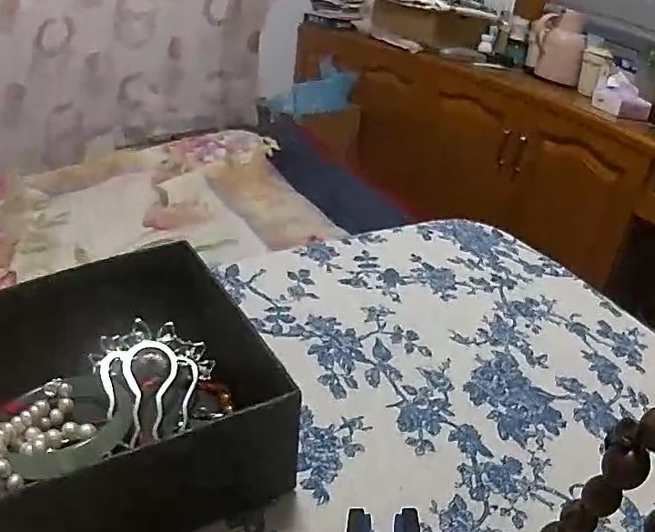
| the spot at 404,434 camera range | 25.5 cm |
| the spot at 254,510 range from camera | 21.1 cm |
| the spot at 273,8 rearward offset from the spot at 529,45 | 41.4 cm |
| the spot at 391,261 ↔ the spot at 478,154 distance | 127.9 cm |
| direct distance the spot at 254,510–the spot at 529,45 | 183.4 cm |
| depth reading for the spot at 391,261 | 40.2 cm |
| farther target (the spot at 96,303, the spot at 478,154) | The spot at 478,154 |
